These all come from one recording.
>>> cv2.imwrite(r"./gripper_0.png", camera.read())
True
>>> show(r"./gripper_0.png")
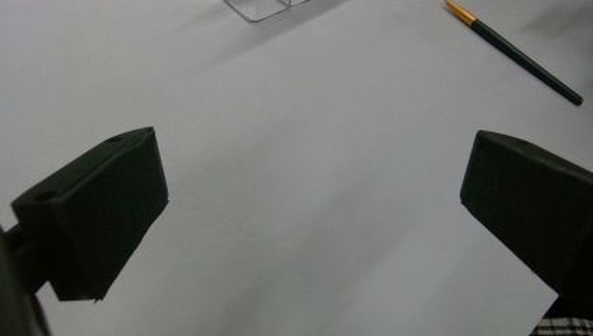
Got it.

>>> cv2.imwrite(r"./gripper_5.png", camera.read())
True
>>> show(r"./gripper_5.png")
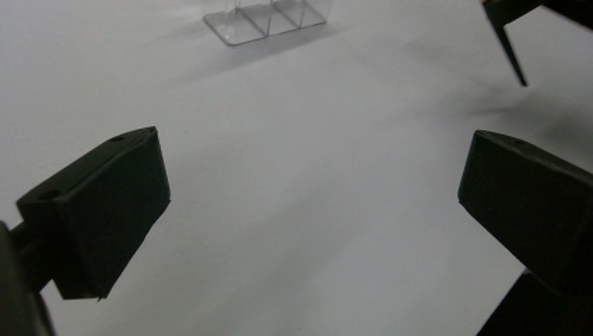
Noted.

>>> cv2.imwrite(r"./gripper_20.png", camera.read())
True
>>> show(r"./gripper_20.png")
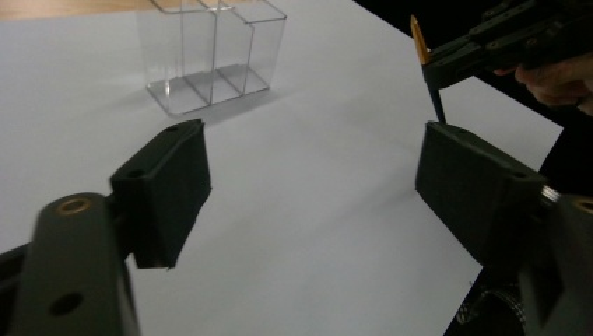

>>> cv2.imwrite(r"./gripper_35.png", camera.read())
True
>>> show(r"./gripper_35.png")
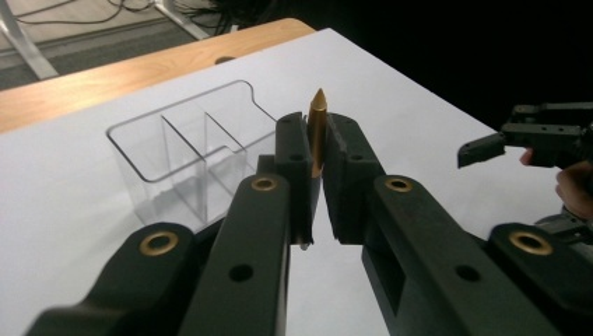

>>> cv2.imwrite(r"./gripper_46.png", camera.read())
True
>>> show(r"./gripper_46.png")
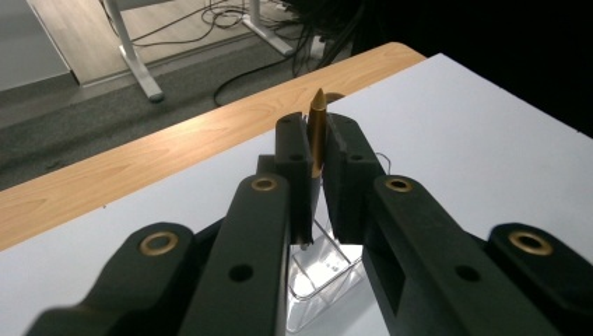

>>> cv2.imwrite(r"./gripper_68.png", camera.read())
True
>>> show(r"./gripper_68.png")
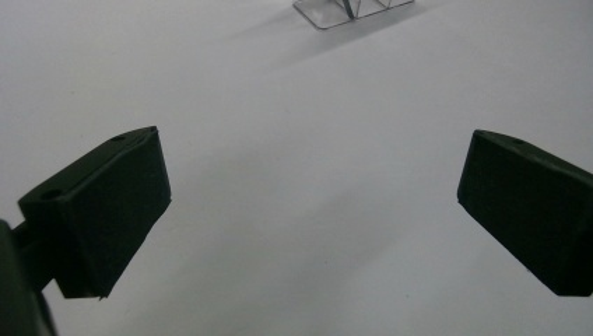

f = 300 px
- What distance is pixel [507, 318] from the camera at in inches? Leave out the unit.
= 6
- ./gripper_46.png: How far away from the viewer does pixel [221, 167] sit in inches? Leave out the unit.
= 14
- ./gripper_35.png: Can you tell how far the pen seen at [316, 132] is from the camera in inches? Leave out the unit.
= 5
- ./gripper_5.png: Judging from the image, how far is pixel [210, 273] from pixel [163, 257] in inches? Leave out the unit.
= 1
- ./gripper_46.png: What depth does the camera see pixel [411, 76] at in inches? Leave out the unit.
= 20
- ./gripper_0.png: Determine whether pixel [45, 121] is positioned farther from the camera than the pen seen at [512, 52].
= No.
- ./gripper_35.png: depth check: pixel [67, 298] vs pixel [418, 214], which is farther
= pixel [67, 298]
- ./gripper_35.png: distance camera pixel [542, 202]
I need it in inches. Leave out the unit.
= 16
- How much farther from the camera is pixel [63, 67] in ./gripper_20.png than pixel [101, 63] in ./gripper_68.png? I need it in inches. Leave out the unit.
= 2
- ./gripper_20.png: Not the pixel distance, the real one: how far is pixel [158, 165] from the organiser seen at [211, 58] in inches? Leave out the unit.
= 9
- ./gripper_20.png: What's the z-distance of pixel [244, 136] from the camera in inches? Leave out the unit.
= 12
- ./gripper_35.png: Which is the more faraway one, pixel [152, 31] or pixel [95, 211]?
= pixel [152, 31]
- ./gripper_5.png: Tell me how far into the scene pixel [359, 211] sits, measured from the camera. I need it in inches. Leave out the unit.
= 8
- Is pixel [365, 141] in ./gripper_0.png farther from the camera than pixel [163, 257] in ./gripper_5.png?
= Yes.
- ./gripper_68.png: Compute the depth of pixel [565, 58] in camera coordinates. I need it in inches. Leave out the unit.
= 11
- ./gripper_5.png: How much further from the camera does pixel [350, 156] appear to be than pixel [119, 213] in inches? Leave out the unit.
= 6
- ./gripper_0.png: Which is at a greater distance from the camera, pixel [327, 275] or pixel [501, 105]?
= pixel [501, 105]
